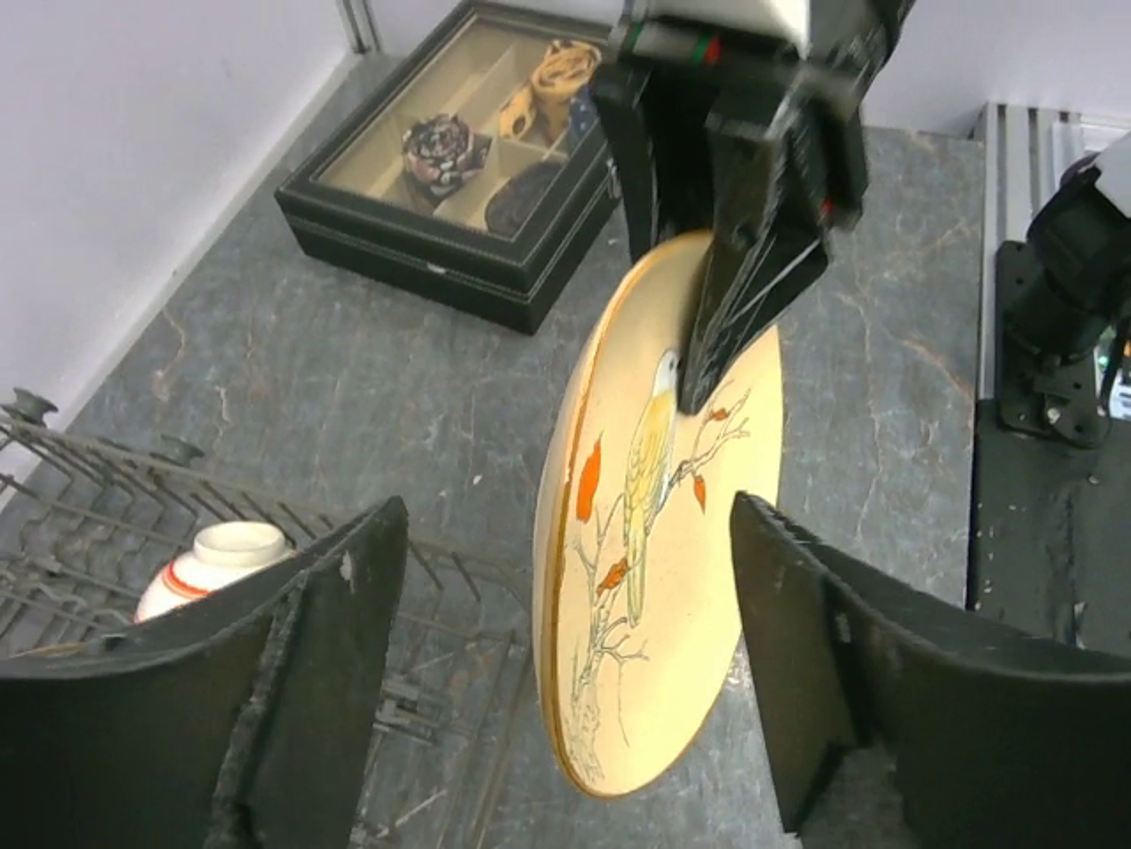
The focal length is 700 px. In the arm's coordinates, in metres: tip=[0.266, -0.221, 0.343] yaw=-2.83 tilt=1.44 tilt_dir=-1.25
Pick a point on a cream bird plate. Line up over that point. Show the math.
Cream bird plate: at (638, 627)
Going straight down, the gripper lands at: (603, 645)
Error right in the picture ~ 0.013 m
Error up in the picture ~ 0.013 m
Picture right, in the arm's axes = (cos(yaw), sin(yaw)) = (cos(-2.83), sin(-2.83)) = (-0.952, -0.307)
Picture up, in the arm's axes = (-sin(yaw), cos(yaw)) = (0.307, -0.952)
Move = error right * picture right + error up * picture up = 0.013 * (-0.952, -0.307) + 0.013 * (0.307, -0.952) = (-0.008, -0.016) m
Goal = tip + move = (0.266, -0.221) + (-0.008, -0.016) = (0.258, -0.237) m
Distance to move = sqrt((-0.008)**2 + (-0.016)**2) = 0.018 m
Lined up already (within 0.02 m)? 0.018 < 0.02, so yes
